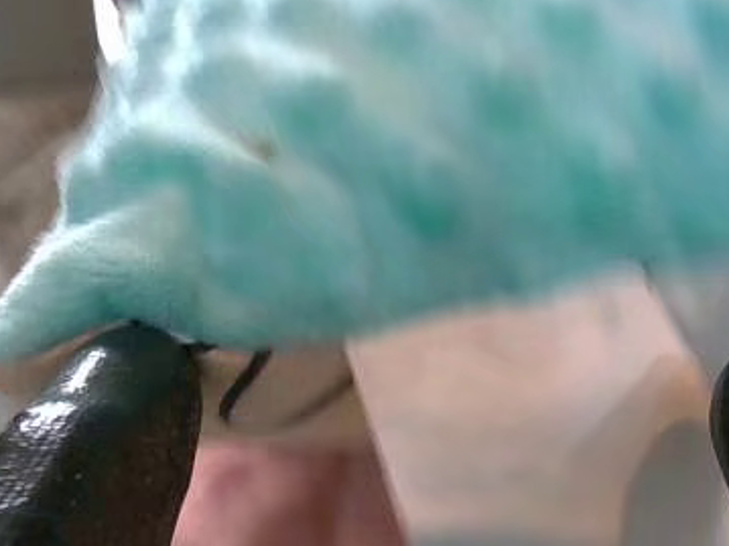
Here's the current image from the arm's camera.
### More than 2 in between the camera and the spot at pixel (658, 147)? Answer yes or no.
yes

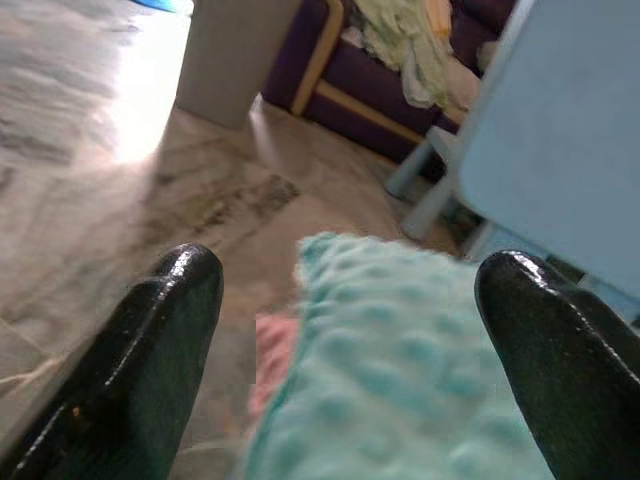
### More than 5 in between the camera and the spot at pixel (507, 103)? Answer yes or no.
yes

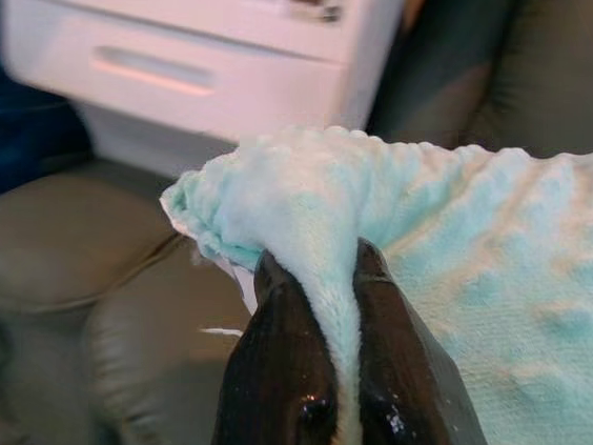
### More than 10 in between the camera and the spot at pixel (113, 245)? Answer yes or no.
yes

